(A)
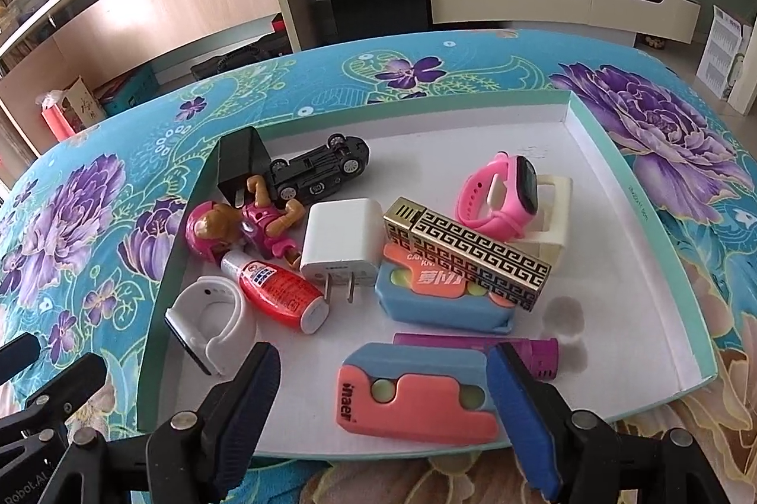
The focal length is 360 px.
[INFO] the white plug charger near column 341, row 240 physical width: 4.2 cm
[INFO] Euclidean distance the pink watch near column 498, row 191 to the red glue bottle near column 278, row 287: 12.7 cm
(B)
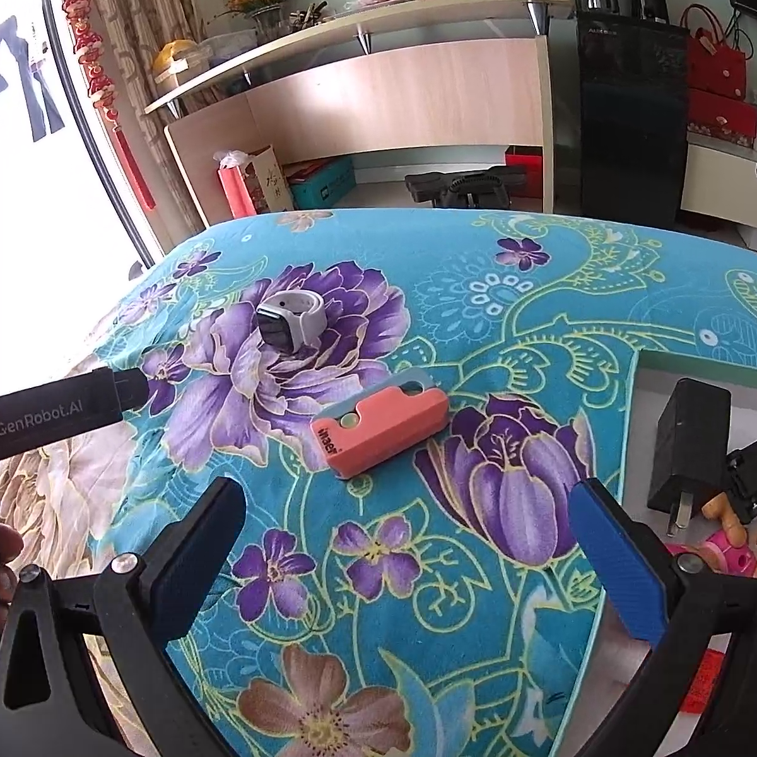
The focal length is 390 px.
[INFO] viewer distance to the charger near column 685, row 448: 12.6 cm
